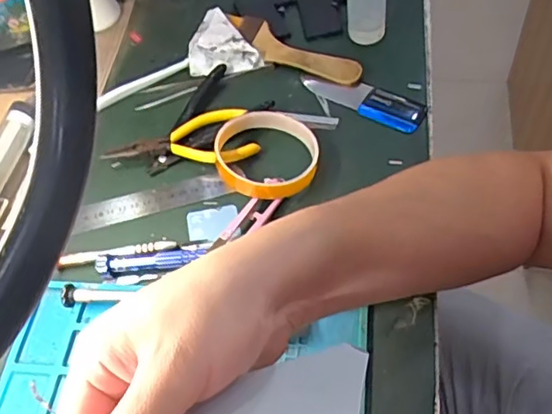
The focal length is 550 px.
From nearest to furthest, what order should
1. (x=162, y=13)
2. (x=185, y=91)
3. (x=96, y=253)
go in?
(x=96, y=253)
(x=185, y=91)
(x=162, y=13)

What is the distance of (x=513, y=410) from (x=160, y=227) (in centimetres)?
40.3

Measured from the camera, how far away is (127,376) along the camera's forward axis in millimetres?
223

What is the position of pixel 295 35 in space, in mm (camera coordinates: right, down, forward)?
(20, -168, 558)

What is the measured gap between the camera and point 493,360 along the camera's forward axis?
581mm

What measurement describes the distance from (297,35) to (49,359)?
1.210 ft

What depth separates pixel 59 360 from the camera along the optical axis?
386mm

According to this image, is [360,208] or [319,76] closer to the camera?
[360,208]

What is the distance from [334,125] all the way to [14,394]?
31.7cm

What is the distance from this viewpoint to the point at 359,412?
0.698 feet

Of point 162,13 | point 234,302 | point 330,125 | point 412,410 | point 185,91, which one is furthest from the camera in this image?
point 162,13

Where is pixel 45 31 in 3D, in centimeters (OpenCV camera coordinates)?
(-6.1, -4.6, 15.4)

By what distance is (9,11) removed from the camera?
1.771 ft

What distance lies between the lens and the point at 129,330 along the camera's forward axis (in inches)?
8.80

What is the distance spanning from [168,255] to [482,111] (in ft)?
4.52

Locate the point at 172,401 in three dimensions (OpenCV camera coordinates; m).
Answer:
(-0.038, 0.072, 0.203)

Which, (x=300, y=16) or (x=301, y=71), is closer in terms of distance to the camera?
(x=301, y=71)

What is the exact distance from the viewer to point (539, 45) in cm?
108.9

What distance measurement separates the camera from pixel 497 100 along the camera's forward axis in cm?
156.9

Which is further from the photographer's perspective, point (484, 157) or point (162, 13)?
point (162, 13)

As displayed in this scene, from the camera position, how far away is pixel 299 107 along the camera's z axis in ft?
1.62

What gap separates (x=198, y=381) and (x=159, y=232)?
9.56 inches

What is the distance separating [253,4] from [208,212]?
0.859 ft
